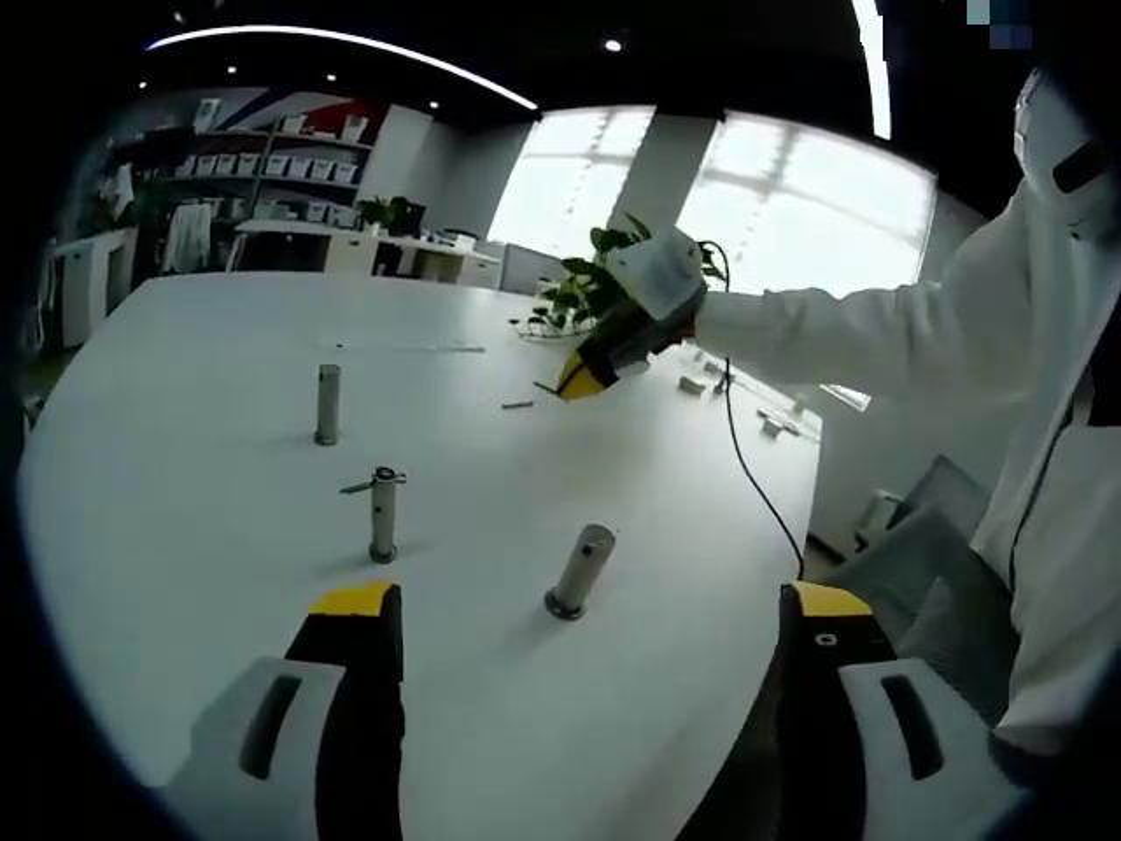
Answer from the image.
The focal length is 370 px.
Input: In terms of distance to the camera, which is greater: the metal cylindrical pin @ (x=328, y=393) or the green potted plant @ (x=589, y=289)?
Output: The green potted plant
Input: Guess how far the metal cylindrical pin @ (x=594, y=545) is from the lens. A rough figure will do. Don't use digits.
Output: Nineteen centimetres
